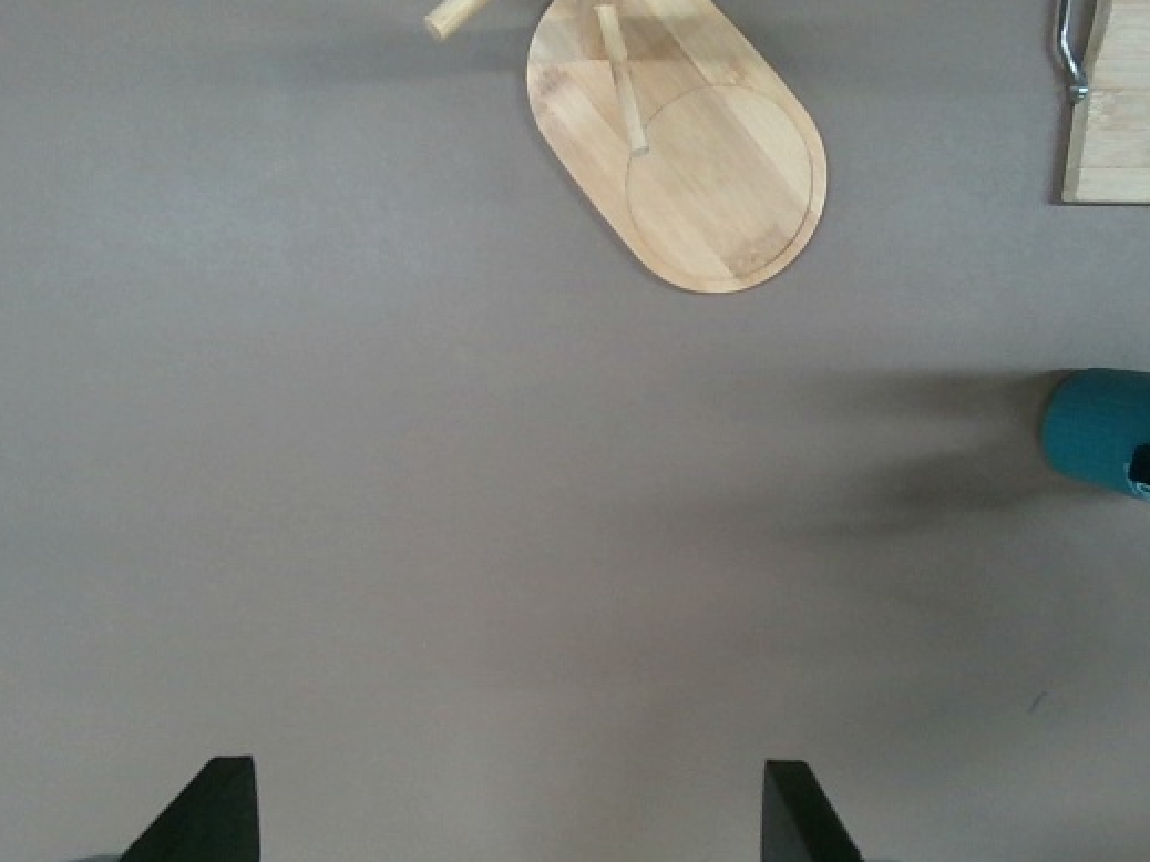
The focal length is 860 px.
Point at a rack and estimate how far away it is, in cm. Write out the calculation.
Location: (703, 154)
Edges: (569, 175), (732, 25)
Apparent size = √((732 − 569)² + (175 − 25)²) = 222 px
True size ≈ 13.3 cm
Distance from the camera = focal length × true size ÷ apparent size = 860 × 13.3 ÷ 222 = 51.5 cm
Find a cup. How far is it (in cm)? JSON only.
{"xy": [1133, 424], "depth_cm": 50.5}
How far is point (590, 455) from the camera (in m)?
0.598
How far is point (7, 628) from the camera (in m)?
0.629
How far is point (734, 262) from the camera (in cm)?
55.7
